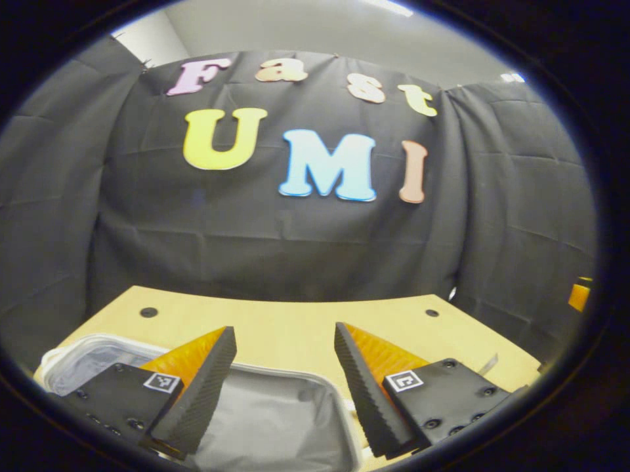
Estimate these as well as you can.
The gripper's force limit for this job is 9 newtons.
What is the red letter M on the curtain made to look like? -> The letter M is blue, not red.
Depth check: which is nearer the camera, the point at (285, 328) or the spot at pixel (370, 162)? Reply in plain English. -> Looking at the point at (285, 328) and the spot at pixel (370, 162), what sits nearer the lens is the point at (285, 328).
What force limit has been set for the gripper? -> 9 newtons
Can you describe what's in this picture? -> A two-fingered gripper reaches over a grey container on a light wooden table, with colourful letters on a black curtain behind it.
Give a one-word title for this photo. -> Gripper
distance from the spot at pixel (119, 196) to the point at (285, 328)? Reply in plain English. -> Measured point to point, the spot at pixel (119, 196) and the point at (285, 328) are 103.3 centimeters apart.
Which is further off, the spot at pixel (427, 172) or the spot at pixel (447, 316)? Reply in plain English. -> Of the spot at pixel (427, 172) and the spot at pixel (447, 316), the one sitting further away is the spot at pixel (427, 172).
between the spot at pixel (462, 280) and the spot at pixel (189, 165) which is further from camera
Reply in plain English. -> Comparing how far the spot at pixel (462, 280) and the spot at pixel (189, 165) are from the camera, the farther is the spot at pixel (462, 280).
